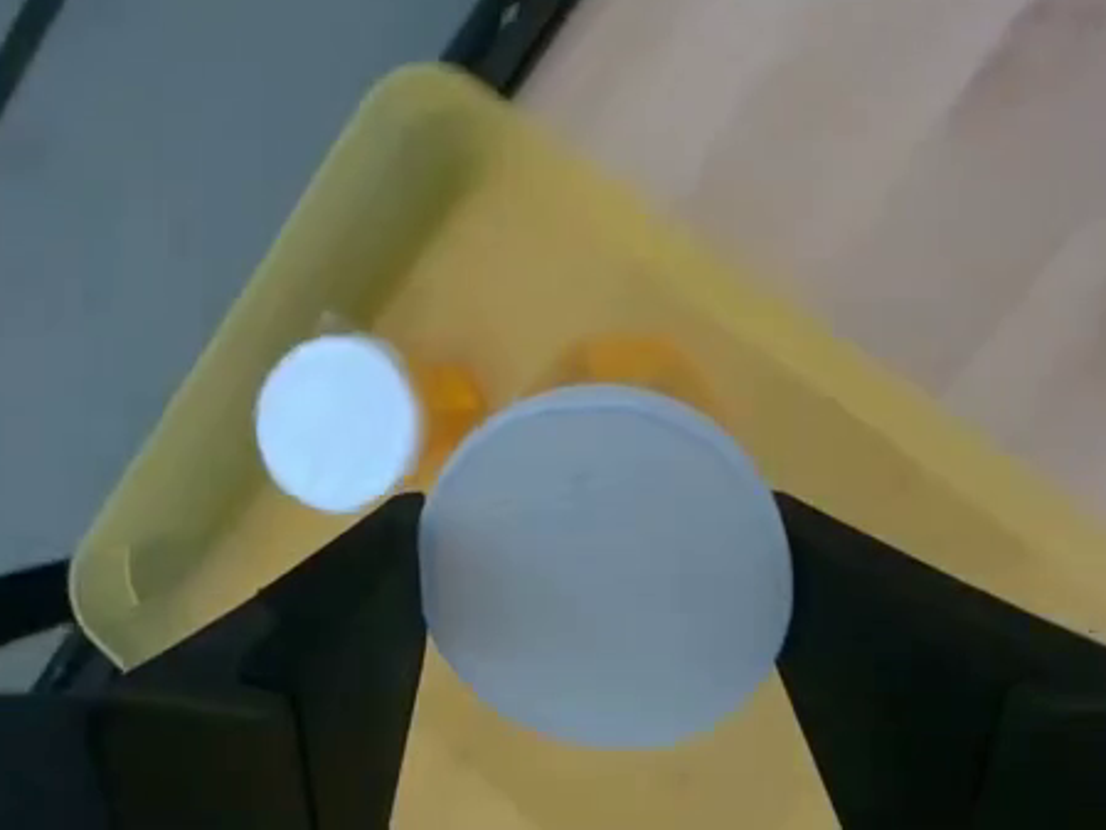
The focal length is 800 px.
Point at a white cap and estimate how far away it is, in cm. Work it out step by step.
Pixel: (338, 412)
Edge pixels: (337, 336), (337, 511)
Size in the image = 511 - 336 = 175 px
True size ≈ 4.4 cm
Depth = focal length * true size / size in the image = 800 * 4.4 / 175 = 20.1 cm
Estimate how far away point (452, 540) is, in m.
0.093
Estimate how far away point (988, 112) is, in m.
0.224
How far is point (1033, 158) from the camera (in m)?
0.222
